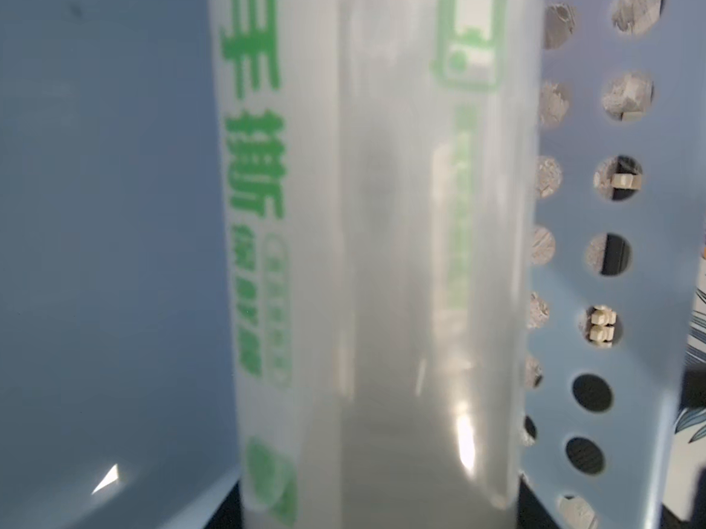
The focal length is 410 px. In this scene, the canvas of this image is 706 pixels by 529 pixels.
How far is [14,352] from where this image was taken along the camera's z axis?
73 mm

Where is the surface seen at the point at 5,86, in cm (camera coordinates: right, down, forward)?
(-5.3, -2.6, 6.7)

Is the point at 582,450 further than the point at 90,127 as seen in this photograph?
Yes

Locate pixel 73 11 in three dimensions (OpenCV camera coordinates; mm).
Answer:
(-46, -39, 71)

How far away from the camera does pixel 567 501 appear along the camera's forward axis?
100 millimetres

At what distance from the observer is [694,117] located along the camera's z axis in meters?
0.076

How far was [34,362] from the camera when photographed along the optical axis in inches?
2.96

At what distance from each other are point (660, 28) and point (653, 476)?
9.2 cm

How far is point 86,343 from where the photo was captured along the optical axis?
0.080 metres

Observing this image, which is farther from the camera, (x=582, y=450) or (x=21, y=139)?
(x=582, y=450)

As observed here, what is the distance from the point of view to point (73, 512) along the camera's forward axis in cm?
8.3

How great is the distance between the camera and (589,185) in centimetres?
9.0

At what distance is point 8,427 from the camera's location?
0.244 ft

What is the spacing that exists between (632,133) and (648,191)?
1.2 centimetres

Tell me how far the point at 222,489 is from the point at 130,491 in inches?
0.86

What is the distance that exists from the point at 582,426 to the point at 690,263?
44mm

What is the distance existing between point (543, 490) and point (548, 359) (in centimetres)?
3.4

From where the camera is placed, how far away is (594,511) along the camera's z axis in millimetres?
96

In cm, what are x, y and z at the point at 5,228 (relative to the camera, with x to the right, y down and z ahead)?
(-5.6, -0.5, 7.0)

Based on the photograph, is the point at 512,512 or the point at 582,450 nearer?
the point at 512,512

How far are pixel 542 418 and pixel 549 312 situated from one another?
0.027 metres
